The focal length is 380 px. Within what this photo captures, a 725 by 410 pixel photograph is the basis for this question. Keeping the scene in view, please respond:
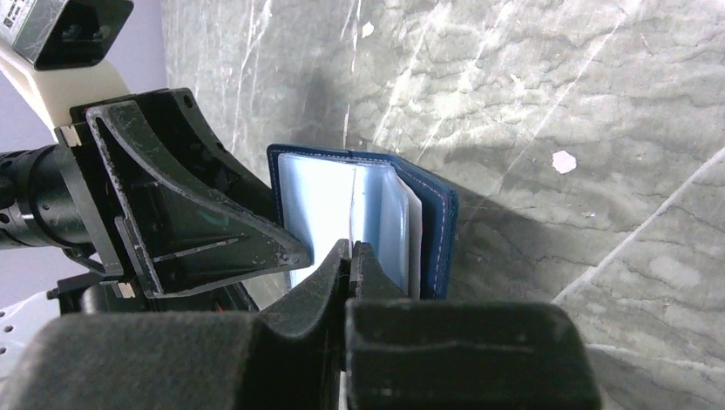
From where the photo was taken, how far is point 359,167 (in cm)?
17.4

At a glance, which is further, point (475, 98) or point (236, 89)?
point (236, 89)

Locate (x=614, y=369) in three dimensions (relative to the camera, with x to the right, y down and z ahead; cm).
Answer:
(7.4, 4.8, 10.8)

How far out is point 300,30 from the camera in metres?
0.230

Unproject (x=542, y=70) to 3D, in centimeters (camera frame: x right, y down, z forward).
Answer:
(5.5, -4.1, 11.4)

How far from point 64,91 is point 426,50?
16.6 centimetres

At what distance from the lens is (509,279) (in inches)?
5.27

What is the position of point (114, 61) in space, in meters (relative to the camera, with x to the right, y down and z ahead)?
(-0.362, -0.210, 0.553)

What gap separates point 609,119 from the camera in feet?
0.330

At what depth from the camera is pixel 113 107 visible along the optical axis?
17.1cm

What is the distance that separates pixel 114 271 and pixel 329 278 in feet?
0.500

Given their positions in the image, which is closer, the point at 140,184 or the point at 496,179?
the point at 496,179

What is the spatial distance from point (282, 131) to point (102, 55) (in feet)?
0.363

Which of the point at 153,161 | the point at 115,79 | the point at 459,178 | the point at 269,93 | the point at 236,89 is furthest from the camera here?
the point at 236,89

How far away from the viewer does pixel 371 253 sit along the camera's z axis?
0.126m

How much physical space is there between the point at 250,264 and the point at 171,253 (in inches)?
1.60

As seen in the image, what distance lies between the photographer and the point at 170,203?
0.197m

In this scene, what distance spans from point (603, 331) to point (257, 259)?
16.3 centimetres

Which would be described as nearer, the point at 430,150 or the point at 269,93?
the point at 430,150

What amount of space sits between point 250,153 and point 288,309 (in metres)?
0.269

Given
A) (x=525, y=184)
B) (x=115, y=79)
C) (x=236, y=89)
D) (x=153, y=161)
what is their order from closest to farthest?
(x=525, y=184), (x=153, y=161), (x=115, y=79), (x=236, y=89)

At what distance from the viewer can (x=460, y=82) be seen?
139 mm

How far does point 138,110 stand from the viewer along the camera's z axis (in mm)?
182
